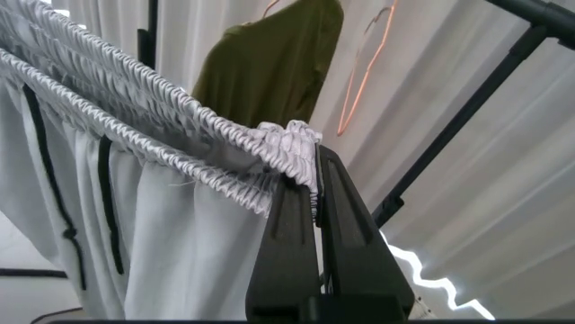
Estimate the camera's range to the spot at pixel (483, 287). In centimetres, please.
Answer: 125.9 cm
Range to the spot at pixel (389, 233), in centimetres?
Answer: 141.9 cm
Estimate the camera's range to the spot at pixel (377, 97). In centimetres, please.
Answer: 115.7 cm
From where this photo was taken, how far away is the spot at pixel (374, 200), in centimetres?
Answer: 137.5 cm
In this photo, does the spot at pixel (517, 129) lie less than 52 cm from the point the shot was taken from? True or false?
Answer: False
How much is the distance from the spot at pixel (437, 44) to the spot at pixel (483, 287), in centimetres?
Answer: 105.9 cm
